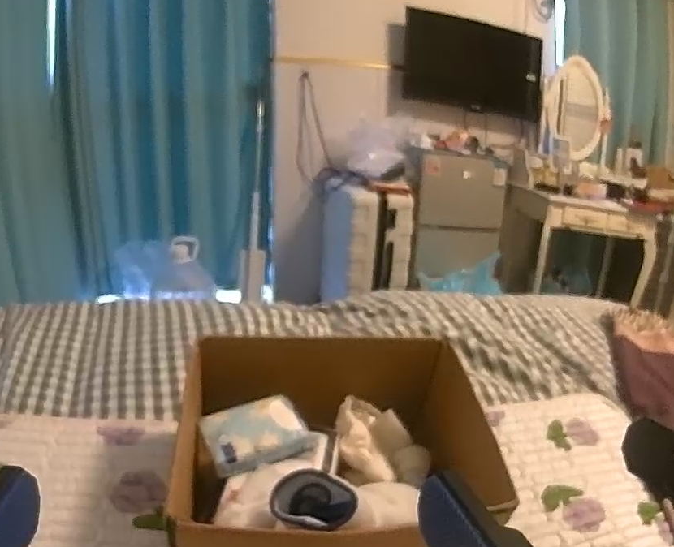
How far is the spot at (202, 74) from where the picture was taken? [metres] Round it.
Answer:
2.02 metres
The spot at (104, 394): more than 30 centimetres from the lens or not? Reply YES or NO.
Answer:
YES
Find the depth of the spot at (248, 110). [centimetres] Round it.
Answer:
215 centimetres
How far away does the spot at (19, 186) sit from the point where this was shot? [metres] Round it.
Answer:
1.41 metres
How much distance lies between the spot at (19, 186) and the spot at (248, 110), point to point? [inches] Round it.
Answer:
42 inches
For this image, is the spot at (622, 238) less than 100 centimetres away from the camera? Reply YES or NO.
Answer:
NO
